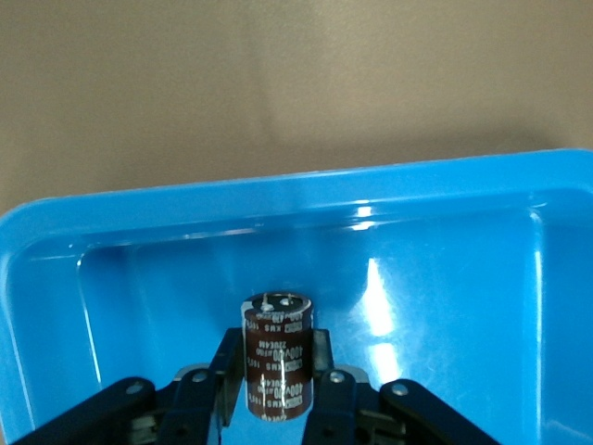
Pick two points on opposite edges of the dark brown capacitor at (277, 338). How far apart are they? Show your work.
Actual size ≈ 5.1 cm
Opposite edges: (277, 292), (277, 421)
Apparent size = 421 - 292 = 129 px
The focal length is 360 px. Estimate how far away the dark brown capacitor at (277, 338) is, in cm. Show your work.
Distance from the camera = focal length · actual size / apparent size = 360 · 5.1 / 129 = 14.2 cm
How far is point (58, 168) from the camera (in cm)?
16.1
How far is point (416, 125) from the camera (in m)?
0.160
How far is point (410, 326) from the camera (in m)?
0.172
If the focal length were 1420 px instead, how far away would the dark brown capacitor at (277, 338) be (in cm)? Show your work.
Distance from the camera = focal length · actual size / apparent size = 1420 · 5.1 / 129 = 56.1 cm
